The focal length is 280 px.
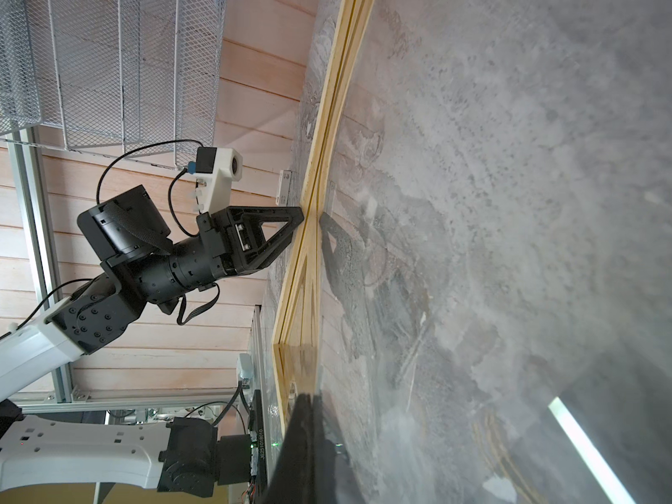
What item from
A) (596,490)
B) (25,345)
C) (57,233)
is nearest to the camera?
(596,490)

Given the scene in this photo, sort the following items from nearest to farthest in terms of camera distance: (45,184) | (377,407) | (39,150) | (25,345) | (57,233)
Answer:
(377,407) < (25,345) < (39,150) < (45,184) < (57,233)

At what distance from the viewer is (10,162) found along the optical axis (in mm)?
433

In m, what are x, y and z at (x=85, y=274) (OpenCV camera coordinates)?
(-0.534, 0.046, 0.553)

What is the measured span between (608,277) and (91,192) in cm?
68.4

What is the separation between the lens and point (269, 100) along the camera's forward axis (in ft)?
1.673

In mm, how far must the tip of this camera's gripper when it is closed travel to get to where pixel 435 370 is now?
67

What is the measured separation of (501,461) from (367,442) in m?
0.096

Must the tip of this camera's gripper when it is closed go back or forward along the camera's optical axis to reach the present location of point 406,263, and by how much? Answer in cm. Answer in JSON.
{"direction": "forward", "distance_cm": 6.6}

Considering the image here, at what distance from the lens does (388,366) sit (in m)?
0.167

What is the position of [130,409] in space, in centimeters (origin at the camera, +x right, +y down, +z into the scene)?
(-53.6, 38.4, 69.3)

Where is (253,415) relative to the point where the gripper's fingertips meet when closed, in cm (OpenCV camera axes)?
(-14.1, 22.7, 40.8)

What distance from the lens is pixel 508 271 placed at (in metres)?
0.106

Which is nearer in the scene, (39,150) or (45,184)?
(39,150)

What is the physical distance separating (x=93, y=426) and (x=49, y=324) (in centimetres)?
19.8

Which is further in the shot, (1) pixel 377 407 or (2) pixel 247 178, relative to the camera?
(2) pixel 247 178

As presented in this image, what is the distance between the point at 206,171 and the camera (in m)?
0.309

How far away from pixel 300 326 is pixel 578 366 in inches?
10.66

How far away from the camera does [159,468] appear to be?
363mm

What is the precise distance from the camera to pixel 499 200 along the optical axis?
0.369 feet

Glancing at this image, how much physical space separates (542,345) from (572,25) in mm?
95

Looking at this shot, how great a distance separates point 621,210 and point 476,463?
0.302 feet

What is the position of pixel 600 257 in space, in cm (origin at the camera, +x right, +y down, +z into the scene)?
(7.1, 0.1, 8.3)

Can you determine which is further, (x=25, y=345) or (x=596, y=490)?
(x=25, y=345)

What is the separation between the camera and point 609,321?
8.1 centimetres

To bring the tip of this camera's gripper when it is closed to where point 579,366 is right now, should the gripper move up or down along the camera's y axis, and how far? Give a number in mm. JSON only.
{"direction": "up", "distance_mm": 19}

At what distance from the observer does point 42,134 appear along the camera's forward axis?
0.425 metres
